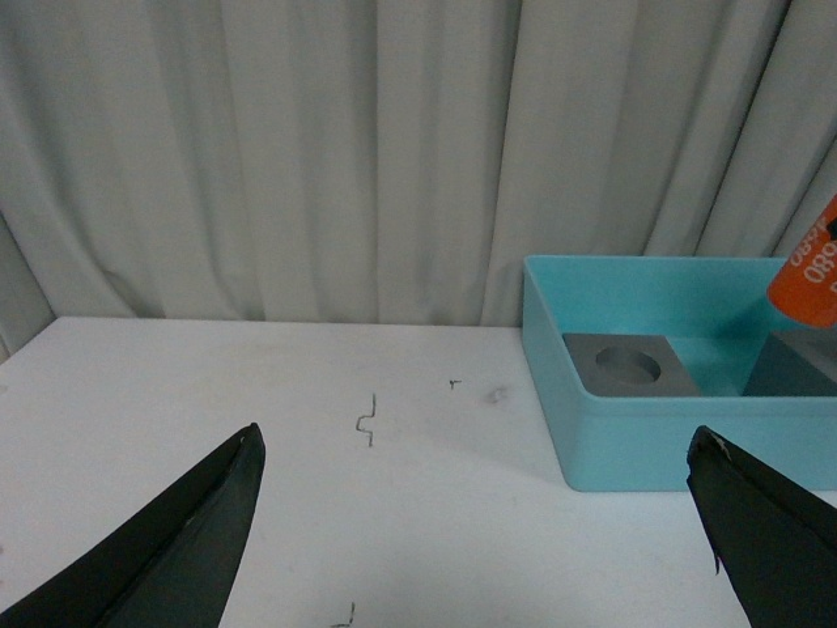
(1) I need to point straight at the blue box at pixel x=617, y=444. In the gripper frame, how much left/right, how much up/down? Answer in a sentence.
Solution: The alignment correction needed for the blue box at pixel x=617, y=444 in the gripper's frame is 5.4 in right and 7.8 in down.
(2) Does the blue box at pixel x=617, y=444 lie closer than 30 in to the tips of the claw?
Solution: Yes
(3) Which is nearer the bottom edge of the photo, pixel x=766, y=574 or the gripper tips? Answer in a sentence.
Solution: Pixel x=766, y=574 is closer to the bottom edge than the gripper tips.
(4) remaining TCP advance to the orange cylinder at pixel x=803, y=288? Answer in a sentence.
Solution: Depth-wise, along the approach, the orange cylinder at pixel x=803, y=288 lies in front of the fingers by 9.4 in.
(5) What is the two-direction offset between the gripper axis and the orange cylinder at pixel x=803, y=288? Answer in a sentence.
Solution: Aligning the claw with the orange cylinder at pixel x=803, y=288 in the gripper's frame takes 10.0 in right and 3.4 in down.
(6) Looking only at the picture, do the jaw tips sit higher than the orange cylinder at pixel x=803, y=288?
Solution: No.
